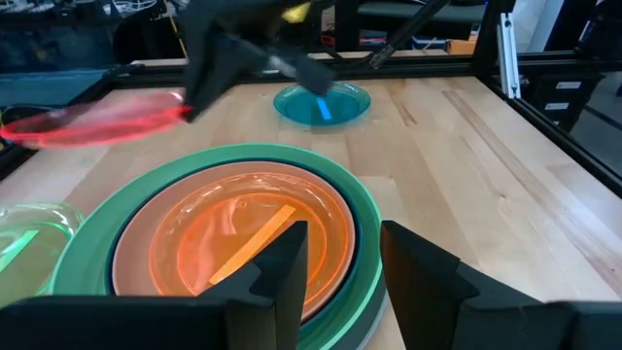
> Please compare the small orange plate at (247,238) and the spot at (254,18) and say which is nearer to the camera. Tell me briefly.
The spot at (254,18).
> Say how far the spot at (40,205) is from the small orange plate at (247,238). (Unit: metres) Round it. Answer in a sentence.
It comes to 0.25 m.
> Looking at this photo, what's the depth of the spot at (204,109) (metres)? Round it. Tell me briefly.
Somewhere near 0.27 m.
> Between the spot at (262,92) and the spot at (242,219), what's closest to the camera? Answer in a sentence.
I'd say the spot at (242,219).
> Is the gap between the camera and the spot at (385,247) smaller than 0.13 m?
Yes
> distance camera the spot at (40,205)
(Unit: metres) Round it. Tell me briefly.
Depth: 0.34 m.
